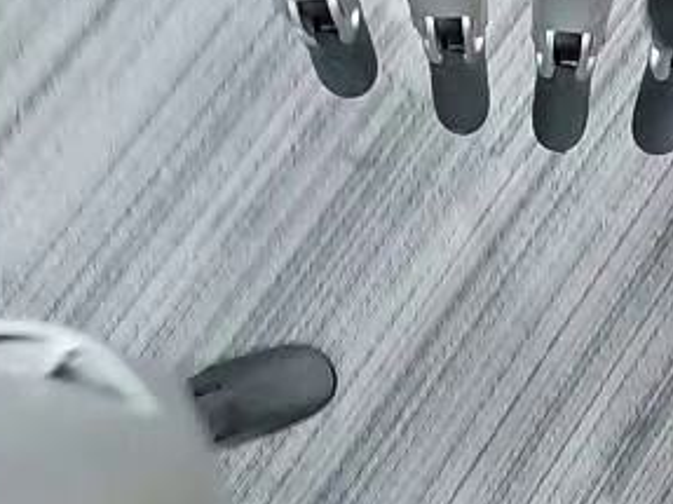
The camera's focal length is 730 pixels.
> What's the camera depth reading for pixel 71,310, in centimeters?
62.8
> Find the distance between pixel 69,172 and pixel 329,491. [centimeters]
31.9
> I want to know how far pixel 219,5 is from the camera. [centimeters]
65.3
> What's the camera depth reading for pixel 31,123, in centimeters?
64.1
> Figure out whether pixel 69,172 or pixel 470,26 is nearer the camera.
pixel 470,26
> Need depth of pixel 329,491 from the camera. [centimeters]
61.2
